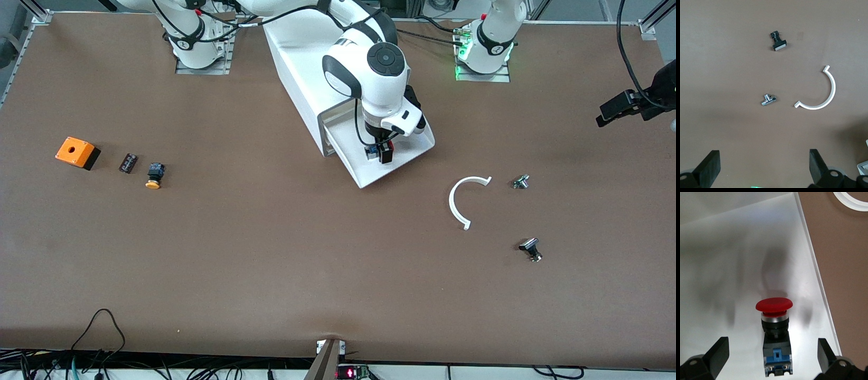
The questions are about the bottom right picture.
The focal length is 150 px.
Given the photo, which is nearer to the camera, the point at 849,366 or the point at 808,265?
the point at 849,366

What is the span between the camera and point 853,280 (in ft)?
1.05

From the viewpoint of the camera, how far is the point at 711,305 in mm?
189

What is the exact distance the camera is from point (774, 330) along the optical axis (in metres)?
0.15

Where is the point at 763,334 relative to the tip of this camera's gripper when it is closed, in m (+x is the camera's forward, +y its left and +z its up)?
(0.024, 0.014, 0.001)

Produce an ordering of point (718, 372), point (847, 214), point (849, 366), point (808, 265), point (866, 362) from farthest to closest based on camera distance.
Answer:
point (866, 362), point (847, 214), point (808, 265), point (718, 372), point (849, 366)

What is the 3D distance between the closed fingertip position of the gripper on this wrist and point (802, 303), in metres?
0.05

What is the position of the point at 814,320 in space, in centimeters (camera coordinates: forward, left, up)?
(18.2, -4.9, -4.2)

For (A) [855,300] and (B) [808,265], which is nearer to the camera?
(B) [808,265]

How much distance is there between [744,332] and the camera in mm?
189

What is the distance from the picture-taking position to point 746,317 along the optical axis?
7.38 inches

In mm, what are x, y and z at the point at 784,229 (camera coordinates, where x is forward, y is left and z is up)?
(178, -13, 67)

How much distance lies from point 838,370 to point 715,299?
151mm

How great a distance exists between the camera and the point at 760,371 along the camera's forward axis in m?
0.19

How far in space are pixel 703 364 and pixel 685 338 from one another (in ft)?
0.34

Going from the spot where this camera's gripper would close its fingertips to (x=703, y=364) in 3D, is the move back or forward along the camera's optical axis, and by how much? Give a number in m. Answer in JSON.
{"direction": "back", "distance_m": 0.056}

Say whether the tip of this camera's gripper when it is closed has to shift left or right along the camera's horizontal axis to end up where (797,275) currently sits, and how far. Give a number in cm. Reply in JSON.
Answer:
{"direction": "right", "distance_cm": 2.8}

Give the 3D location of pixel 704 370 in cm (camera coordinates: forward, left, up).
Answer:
(10.1, 4.5, -5.5)

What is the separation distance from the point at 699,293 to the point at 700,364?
0.10 meters

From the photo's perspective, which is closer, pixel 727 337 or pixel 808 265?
pixel 727 337

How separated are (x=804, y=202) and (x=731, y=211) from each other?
19.5cm

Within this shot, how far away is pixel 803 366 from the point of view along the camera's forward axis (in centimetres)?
18.8

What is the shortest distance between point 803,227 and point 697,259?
13.1 cm

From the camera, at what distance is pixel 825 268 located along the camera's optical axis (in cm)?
32.2

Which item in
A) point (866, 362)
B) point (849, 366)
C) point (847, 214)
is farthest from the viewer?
point (866, 362)

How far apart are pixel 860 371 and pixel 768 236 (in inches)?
6.17

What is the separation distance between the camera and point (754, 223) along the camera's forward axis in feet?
0.59
